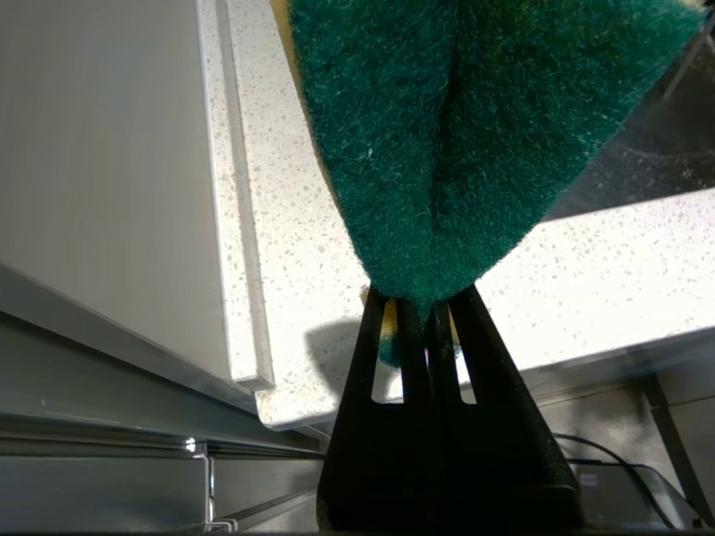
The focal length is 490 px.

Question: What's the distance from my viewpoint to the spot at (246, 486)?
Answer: Roughly 40.4 cm.

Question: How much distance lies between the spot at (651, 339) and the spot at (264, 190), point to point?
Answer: Roughly 29.0 cm.

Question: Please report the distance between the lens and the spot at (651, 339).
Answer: Roughly 31.3 cm.

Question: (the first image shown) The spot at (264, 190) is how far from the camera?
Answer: Roughly 36.5 cm.

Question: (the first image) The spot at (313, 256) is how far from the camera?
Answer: Roughly 34.2 cm.

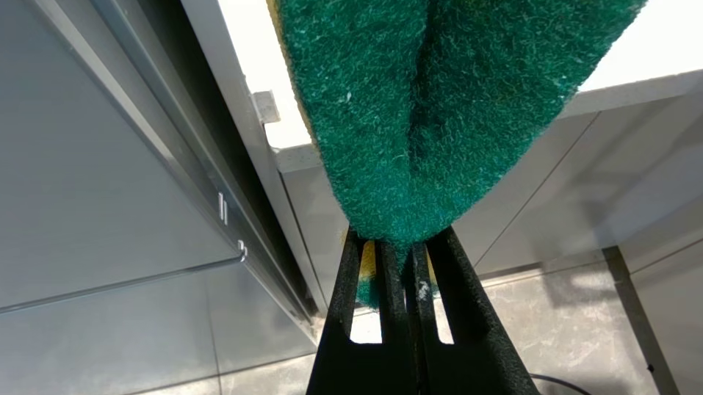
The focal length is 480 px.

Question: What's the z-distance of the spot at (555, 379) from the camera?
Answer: Roughly 94.8 cm.

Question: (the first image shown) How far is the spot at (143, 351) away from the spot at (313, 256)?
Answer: Roughly 16.6 cm.

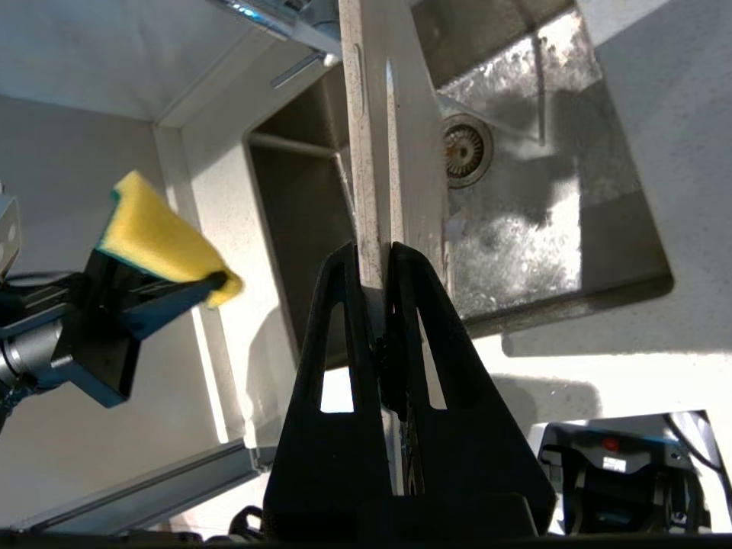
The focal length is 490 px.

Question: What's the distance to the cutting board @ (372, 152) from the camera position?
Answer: Roughly 11.5 cm.

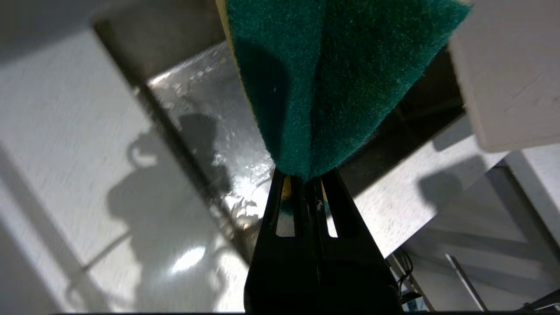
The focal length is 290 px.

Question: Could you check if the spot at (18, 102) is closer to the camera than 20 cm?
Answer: No.

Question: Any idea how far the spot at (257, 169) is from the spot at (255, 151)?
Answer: Roughly 4.5 cm.

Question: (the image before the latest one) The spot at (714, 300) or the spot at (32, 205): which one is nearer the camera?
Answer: The spot at (714, 300).

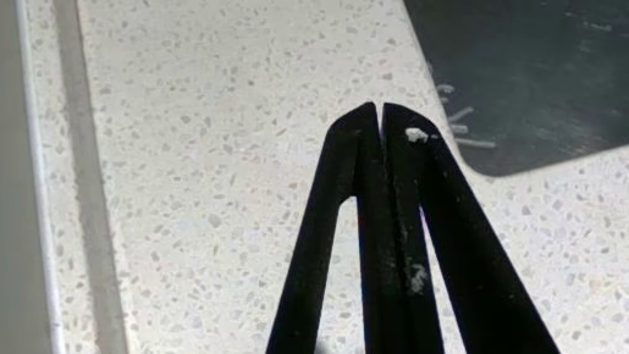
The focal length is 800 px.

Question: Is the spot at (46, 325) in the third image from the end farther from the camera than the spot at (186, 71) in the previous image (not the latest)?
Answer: No.

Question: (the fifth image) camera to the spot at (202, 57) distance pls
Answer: Roughly 37.2 cm.

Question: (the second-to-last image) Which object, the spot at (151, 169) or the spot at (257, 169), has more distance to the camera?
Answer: The spot at (257, 169).

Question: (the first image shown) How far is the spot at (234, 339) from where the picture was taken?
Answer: Roughly 28.1 cm.

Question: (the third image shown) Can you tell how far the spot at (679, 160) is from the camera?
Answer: Roughly 47.1 cm.

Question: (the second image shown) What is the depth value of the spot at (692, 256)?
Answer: Roughly 85.9 cm.

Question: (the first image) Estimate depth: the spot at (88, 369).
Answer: Roughly 20.5 cm.

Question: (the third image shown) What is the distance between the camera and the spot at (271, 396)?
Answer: Roughly 86.7 cm.

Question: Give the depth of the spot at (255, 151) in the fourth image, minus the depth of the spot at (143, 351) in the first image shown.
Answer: 48.5 cm.

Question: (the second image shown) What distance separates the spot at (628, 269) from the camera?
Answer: Roughly 103.9 cm.

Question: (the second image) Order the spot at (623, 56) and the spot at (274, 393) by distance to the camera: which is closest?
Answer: The spot at (623, 56).

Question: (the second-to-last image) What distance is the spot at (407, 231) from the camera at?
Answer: Roughly 43.6 cm.

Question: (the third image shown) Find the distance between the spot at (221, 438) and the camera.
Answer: Roughly 92.6 cm.

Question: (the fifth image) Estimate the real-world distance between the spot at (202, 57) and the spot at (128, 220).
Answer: Roughly 8.5 cm.

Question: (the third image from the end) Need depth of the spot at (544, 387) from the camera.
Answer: Roughly 55.0 cm.

